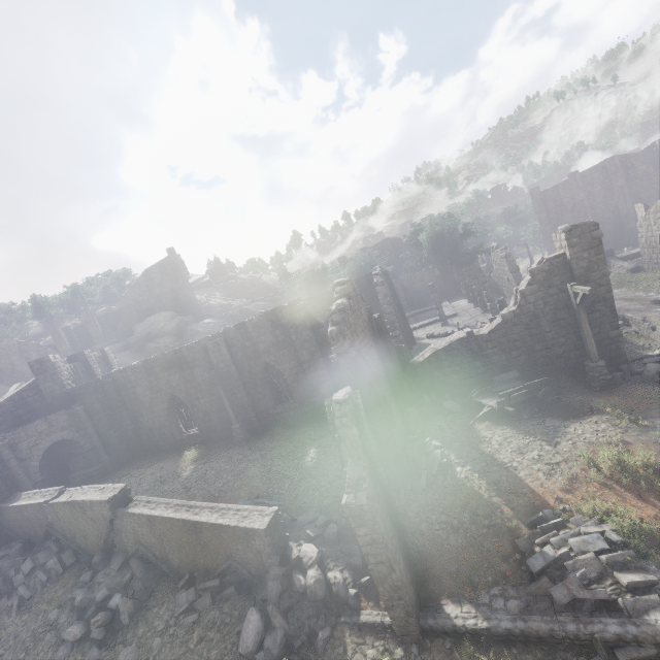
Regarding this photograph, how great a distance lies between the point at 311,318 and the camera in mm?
18750

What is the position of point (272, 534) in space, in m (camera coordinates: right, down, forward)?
(-1.78, 6.38, 10.29)

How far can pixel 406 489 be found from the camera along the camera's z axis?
11742 mm

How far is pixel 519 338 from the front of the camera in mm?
16469

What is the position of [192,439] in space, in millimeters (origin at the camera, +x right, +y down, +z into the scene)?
(-9393, 7493, 22516)

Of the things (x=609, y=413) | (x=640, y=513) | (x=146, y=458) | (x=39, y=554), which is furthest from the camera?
(x=146, y=458)

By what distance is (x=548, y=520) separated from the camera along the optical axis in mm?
9086

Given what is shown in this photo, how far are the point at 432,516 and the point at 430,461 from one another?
234 cm

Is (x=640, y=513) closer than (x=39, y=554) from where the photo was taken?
Yes

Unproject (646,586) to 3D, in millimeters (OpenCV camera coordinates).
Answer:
(6802, 5515, 7102)

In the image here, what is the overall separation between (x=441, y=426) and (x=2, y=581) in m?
19.4

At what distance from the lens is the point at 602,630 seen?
6.64m

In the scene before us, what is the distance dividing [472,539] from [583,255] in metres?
13.0

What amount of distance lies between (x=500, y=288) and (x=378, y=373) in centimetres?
2416

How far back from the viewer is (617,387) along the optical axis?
1409cm

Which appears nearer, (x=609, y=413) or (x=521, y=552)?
(x=521, y=552)

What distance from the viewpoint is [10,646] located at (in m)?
11.2

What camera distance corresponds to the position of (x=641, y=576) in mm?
7215

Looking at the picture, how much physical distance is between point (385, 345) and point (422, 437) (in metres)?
4.78

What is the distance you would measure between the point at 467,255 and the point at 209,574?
43.8 metres

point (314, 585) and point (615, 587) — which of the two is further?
point (314, 585)

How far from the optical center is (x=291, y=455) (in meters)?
16.7

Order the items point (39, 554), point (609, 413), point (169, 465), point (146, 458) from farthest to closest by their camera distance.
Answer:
point (146, 458)
point (169, 465)
point (39, 554)
point (609, 413)
